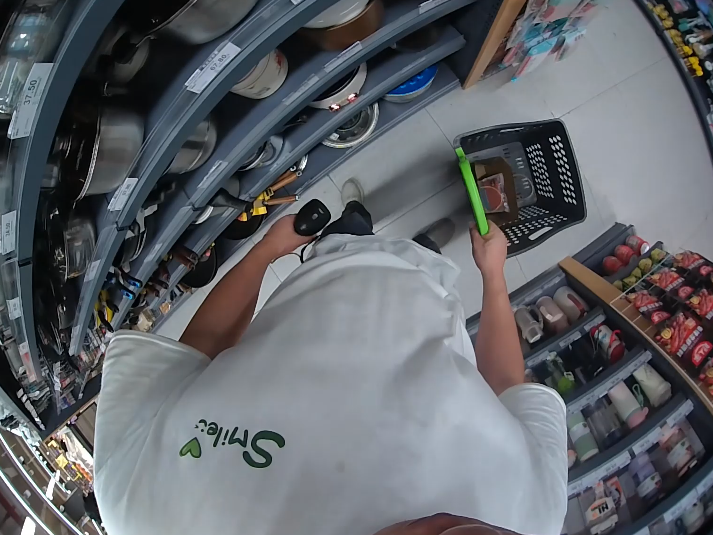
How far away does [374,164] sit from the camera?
4.313 ft

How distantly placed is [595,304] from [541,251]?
1.589 ft

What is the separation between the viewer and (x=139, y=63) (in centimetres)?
34.3

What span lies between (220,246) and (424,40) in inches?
52.79

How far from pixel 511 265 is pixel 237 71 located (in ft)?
4.681

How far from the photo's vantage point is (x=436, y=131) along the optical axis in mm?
1198

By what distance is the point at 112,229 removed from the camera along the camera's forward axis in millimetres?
484

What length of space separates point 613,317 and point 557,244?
0.626 m

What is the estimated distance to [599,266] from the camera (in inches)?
41.49

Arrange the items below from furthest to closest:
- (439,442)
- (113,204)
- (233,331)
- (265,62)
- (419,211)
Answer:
(419,211) > (265,62) > (113,204) > (233,331) > (439,442)

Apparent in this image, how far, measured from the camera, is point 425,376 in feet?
0.815

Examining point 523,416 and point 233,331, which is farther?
point 233,331

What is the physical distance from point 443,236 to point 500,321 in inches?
33.46

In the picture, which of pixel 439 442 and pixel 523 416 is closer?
pixel 439 442

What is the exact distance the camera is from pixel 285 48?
52.1 cm

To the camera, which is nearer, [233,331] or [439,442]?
[439,442]

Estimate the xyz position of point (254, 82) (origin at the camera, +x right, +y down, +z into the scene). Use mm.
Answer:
(-219, -398, 504)

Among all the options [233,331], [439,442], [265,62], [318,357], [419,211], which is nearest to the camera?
[439,442]

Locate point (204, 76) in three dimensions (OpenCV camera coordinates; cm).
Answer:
(-23.5, -29.6, 33.0)

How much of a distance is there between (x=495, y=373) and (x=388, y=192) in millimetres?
1072

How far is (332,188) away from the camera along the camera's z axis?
1409mm

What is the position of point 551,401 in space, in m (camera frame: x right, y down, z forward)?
(0.246, 0.169, 0.277)

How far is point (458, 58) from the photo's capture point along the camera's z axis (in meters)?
0.898
